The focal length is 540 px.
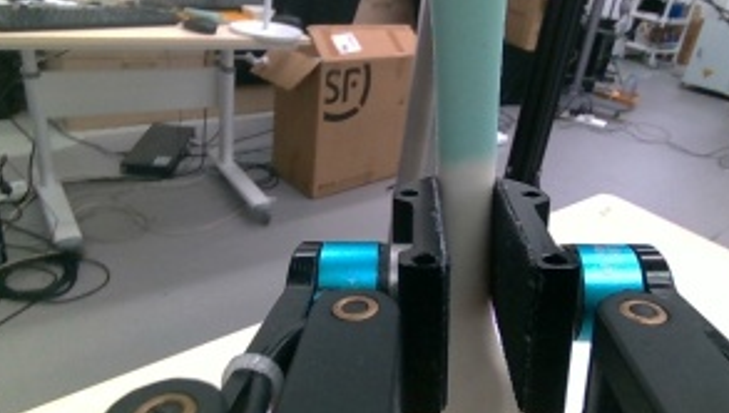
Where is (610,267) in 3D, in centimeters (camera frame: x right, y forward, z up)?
(3.6, 7.5, -0.9)

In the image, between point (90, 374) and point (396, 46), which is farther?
point (396, 46)

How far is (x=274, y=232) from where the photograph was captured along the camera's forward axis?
185.2 cm

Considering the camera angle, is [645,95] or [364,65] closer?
[364,65]

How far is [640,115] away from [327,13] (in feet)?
9.129

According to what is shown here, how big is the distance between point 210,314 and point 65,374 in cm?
33.9

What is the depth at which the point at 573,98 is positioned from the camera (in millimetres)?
3551

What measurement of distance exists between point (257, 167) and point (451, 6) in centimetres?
225.8

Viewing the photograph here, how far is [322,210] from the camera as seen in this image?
2033 millimetres

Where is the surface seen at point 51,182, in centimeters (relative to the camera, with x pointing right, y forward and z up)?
(-98.0, 178.8, 7.6)

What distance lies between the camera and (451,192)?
95 mm

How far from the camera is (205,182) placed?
2106 millimetres

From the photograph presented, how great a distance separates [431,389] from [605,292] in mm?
29

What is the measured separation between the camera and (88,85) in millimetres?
1803

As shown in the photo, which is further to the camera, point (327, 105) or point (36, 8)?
point (327, 105)

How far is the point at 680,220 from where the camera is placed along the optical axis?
231.3 centimetres

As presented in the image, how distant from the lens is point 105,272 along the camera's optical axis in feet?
5.149

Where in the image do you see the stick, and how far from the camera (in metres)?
(466, 51), 0.084 metres
